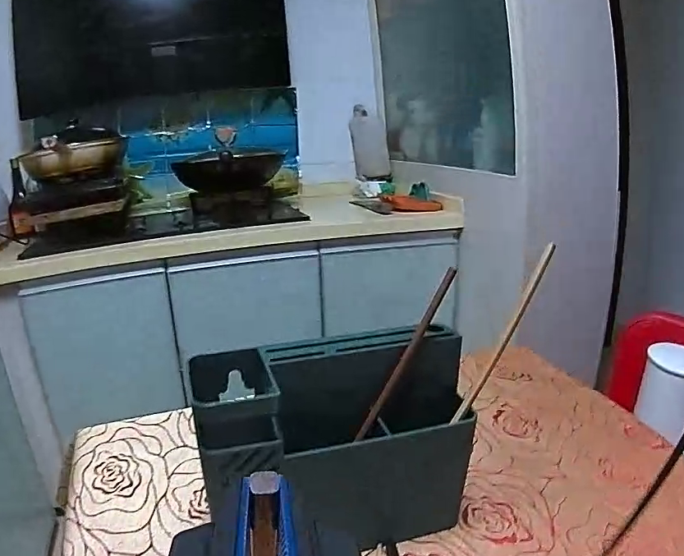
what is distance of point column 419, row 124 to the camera 5.0 feet
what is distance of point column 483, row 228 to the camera 4.0 feet
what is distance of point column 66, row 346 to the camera 3.6 feet
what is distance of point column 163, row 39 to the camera 4.5 feet
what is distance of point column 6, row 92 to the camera 4.4 feet
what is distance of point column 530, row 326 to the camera 3.7 feet
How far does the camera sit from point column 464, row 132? 4.2 feet
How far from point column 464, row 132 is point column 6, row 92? 4.7 feet
